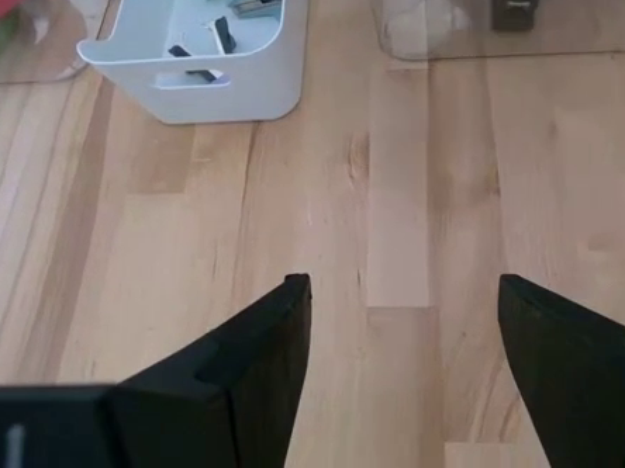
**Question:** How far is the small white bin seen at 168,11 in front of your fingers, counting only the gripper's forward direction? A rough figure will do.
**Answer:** 0.33 m

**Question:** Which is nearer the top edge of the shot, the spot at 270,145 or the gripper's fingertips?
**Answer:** the spot at 270,145

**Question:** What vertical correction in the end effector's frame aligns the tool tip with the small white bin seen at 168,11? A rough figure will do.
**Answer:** 0.09 m up

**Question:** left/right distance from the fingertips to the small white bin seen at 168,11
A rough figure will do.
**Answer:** 0.18 m to the left

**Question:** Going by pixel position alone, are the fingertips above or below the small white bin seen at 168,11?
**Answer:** below

